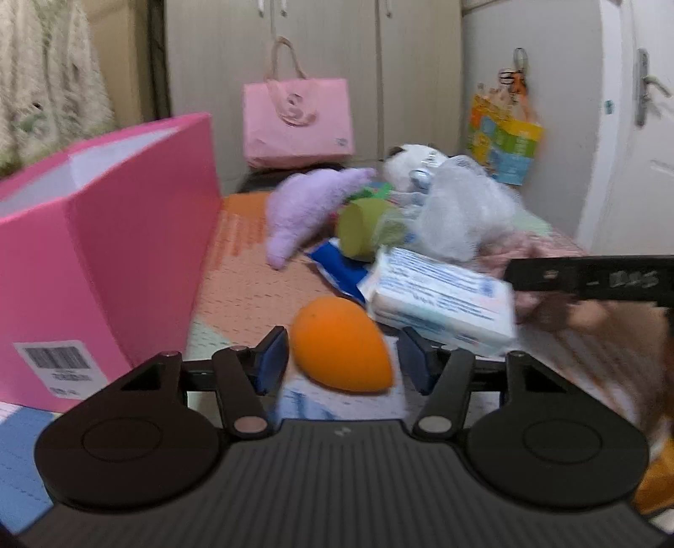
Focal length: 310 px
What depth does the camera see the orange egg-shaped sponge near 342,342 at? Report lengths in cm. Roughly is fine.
approx. 12 cm
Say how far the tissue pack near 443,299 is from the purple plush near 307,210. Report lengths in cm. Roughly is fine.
approx. 13 cm
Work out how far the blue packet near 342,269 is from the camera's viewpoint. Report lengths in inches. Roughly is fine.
approx. 8 in
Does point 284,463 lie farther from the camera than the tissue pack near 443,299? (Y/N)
N
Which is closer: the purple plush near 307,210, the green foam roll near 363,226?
the green foam roll
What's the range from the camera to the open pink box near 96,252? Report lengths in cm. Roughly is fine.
approx. 8 cm
